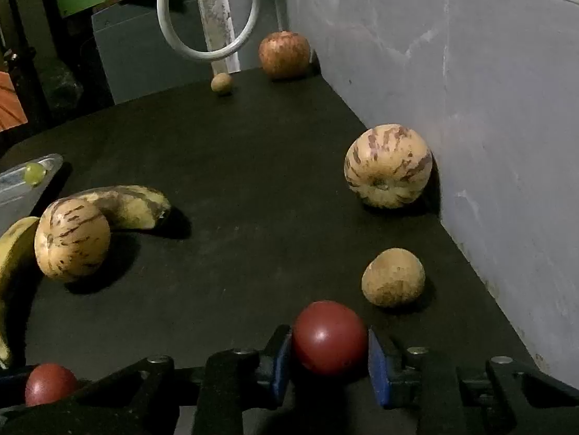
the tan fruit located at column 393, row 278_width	3.0 centimetres
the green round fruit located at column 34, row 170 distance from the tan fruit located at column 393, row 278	39.0 centimetres
